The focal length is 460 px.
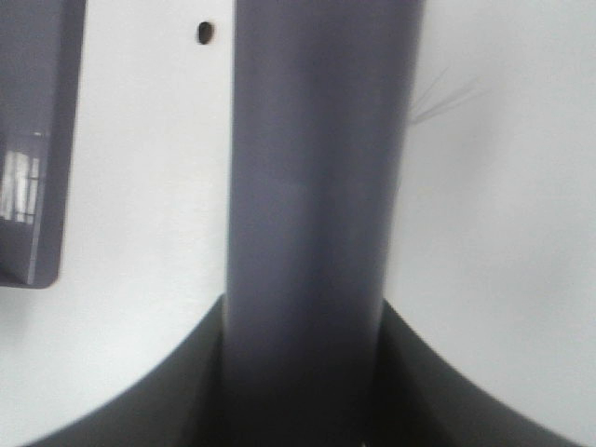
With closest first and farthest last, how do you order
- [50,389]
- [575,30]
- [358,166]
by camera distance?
[358,166] → [575,30] → [50,389]

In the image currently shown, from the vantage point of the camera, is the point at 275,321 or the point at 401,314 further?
the point at 401,314

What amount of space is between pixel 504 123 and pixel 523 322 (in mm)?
94

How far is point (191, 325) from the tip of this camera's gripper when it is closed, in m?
0.126

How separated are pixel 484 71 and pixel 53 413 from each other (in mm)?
268

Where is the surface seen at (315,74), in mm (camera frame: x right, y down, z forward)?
(3, -23, 80)

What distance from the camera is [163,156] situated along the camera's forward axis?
0.227 metres

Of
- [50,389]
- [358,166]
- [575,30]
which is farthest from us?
[50,389]

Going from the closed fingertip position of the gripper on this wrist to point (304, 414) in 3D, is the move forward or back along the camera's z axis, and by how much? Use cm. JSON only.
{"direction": "back", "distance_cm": 3.3}

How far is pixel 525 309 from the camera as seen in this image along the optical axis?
0.222 metres

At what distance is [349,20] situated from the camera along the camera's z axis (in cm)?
8.0

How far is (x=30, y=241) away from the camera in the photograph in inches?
9.08

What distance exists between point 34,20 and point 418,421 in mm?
245

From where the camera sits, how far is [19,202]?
23.1cm

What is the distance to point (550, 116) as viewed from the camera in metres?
0.215

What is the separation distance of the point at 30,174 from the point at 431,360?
0.216 meters

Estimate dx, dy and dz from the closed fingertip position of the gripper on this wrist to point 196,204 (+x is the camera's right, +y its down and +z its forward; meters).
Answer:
(-0.050, -0.033, 0.107)

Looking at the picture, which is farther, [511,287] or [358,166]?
[511,287]

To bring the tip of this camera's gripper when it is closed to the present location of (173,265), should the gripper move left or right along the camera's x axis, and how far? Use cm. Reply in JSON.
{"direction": "left", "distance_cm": 6.1}

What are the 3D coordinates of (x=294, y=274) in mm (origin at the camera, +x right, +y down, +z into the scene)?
(-1, 12, 84)

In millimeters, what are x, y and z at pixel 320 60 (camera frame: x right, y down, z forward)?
(4, -25, 80)

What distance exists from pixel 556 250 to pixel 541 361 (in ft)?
0.175

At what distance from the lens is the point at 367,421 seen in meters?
0.094

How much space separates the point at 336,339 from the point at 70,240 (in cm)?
18.8

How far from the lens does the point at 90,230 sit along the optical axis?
0.232 meters

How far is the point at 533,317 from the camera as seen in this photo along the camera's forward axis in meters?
0.222

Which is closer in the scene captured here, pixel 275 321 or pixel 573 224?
pixel 275 321
